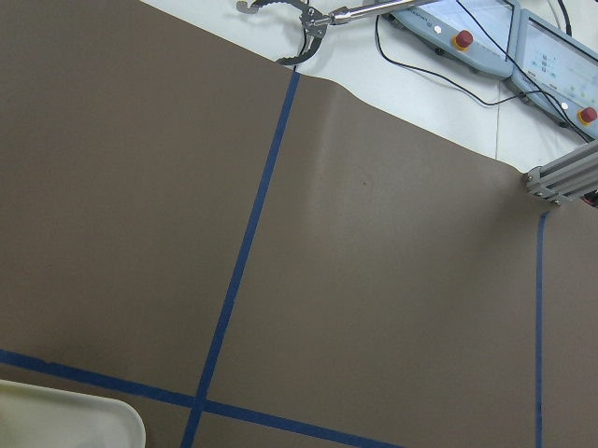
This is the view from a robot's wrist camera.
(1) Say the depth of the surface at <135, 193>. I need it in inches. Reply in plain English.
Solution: Along the camera's viewing axis, the surface at <135, 193> is 17.1 in out.
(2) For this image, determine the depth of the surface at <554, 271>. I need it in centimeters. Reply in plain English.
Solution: The surface at <554, 271> lies at roughly 60.3 cm from the camera.
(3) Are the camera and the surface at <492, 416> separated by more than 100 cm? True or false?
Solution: False.
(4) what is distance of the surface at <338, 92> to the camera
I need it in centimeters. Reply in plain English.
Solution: The z-distance from the camera to the surface at <338, 92> is 56.1 cm.
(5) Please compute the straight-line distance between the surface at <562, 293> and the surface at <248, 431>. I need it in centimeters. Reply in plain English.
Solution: The straight-line distance between the surface at <562, 293> and the surface at <248, 431> is 46.3 cm.
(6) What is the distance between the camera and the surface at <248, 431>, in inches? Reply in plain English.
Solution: Along the camera's viewing axis, the surface at <248, 431> is 15.9 in out.
